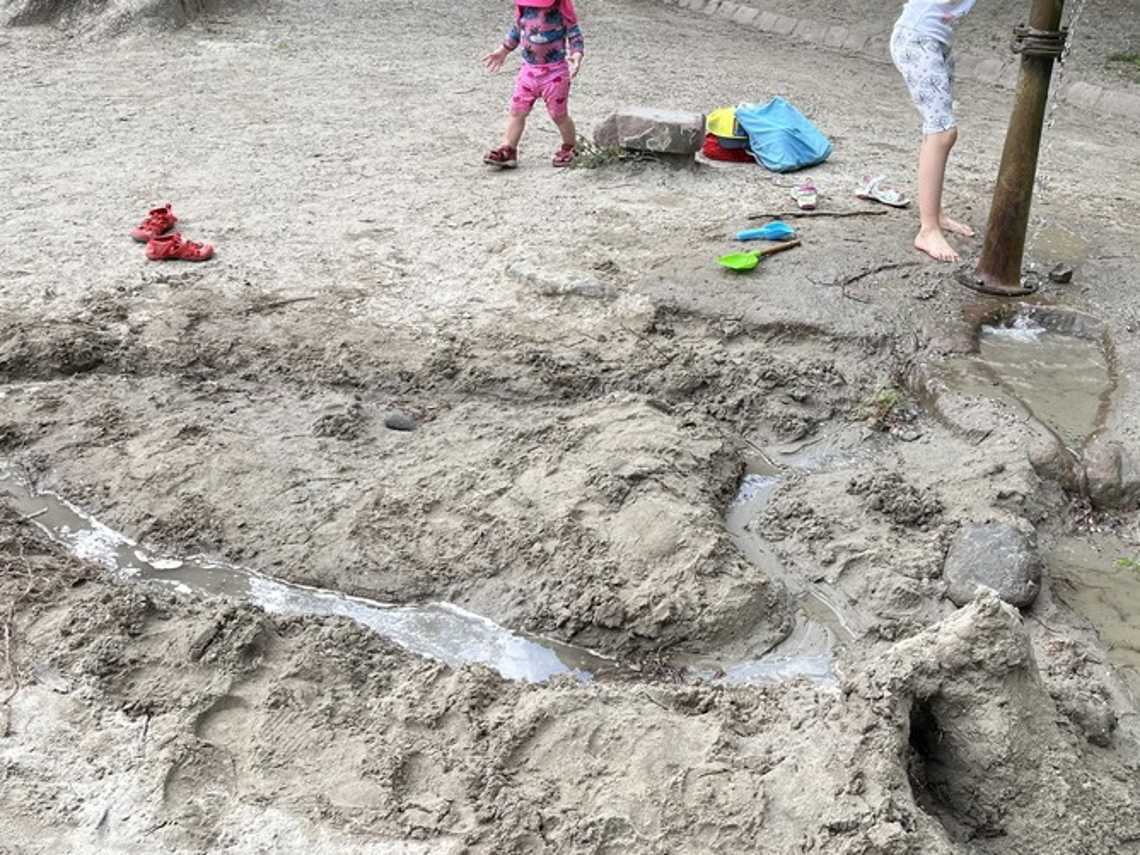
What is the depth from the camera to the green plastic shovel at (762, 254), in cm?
466.4
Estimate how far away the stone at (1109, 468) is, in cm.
346.3
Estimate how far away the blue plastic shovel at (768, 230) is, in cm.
503.5
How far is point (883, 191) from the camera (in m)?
5.625
